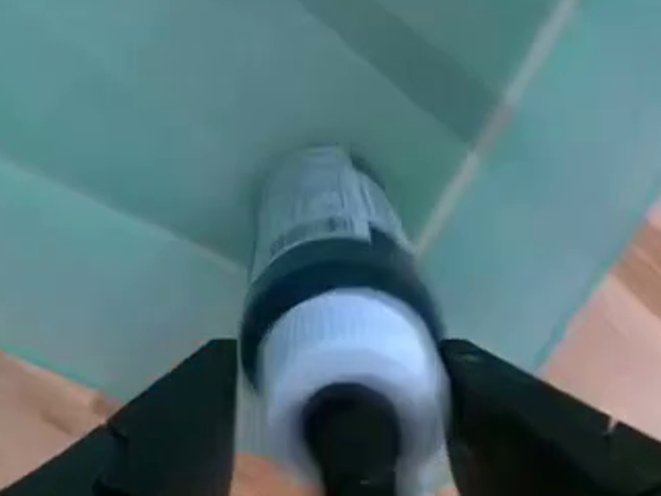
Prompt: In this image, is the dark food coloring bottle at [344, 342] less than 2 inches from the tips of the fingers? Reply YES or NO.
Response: YES

